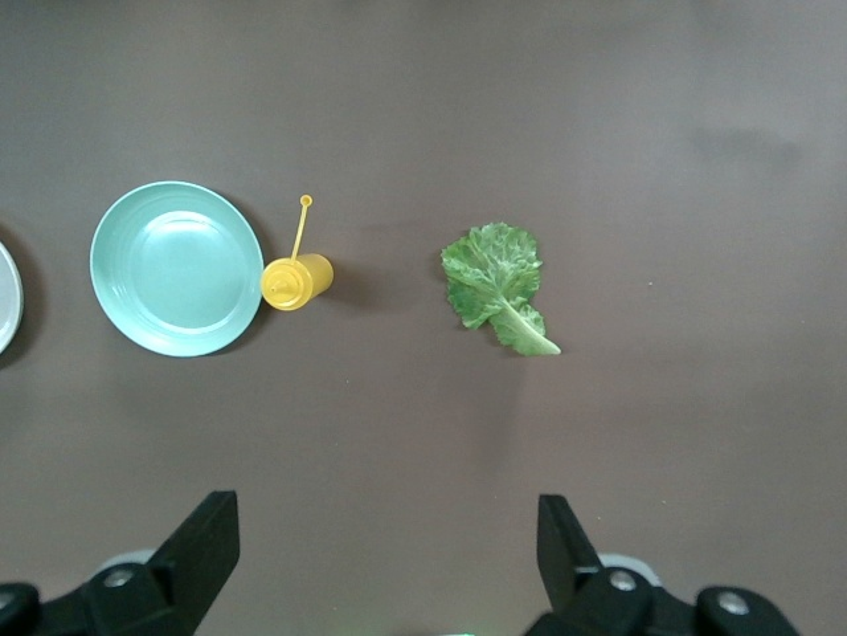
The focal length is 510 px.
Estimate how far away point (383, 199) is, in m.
0.59
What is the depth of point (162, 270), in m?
0.60
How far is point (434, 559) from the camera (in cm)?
66.4
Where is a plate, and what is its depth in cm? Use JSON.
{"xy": [178, 265], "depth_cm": 59.7}
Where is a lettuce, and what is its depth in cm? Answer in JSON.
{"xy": [492, 264], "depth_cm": 58.7}
